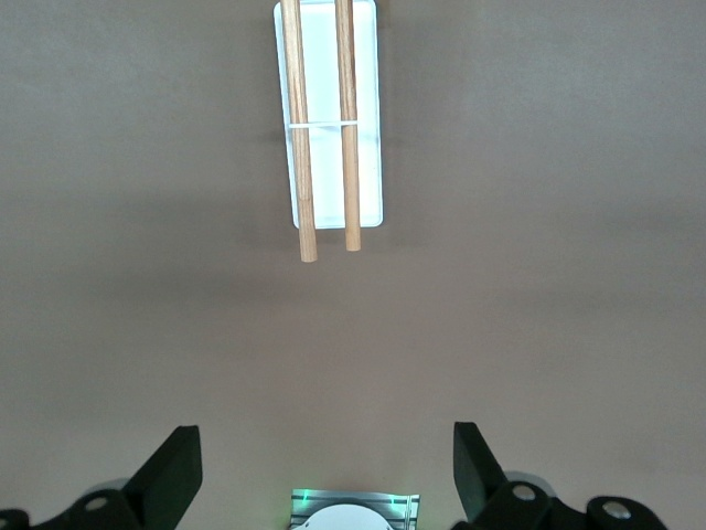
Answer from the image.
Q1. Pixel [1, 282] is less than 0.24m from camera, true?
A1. No

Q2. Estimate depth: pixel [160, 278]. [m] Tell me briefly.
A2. 0.538m, roughly.

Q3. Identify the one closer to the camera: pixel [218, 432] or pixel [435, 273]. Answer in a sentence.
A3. Pixel [435, 273] is closer.

